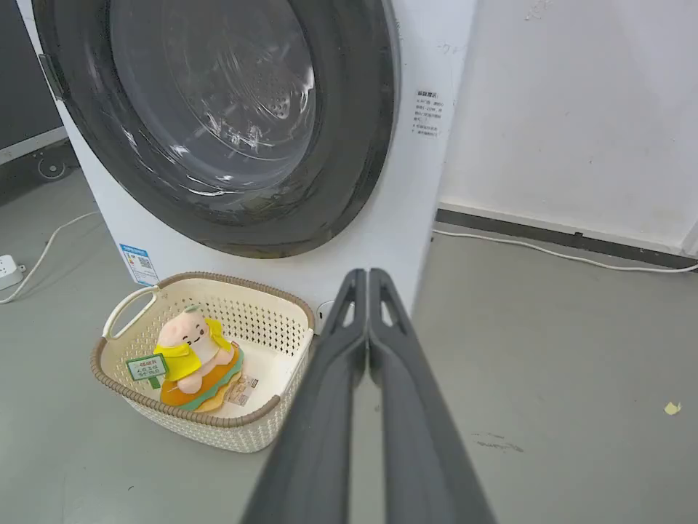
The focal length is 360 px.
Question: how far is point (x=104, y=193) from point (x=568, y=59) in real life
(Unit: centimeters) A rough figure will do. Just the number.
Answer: 97

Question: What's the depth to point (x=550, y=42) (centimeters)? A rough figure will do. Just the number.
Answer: 73

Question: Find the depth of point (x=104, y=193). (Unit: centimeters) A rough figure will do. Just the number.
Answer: 64

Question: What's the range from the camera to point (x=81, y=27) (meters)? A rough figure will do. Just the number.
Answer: 0.45

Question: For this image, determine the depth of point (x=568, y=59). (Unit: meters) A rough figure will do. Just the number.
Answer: 0.73

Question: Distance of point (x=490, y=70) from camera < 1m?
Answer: Yes.

